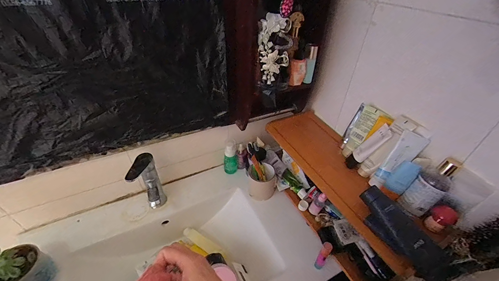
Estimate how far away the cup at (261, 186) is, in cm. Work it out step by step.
Endpoints: (262, 162), (262, 200)
Physical span ≈ 12.2 cm
Span in the image = 200 − 162 = 38 px
Focal length ≈ 230 px
Depth = focal length × physical span ÷ span in the image = 230 × 12.2 ÷ 38 = 73.8 cm
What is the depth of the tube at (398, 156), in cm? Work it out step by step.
Endpoints: (418, 134), (369, 184)
Physical span ≈ 16.2 cm
Span in the image = √((418 − 369)² + (184 − 134)²) = 70 px
Depth = focal length × physical span ÷ span in the image = 230 × 16.2 ÷ 70 = 53.2 cm
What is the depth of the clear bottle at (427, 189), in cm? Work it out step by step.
Endpoints: (440, 171), (407, 212)
Physical span ≈ 11.0 cm
Span in the image = √((440 − 407)² + (212 − 171)²) = 53 px
Depth = focal length × physical span ÷ span in the image = 230 × 11.0 ÷ 53 = 47.7 cm
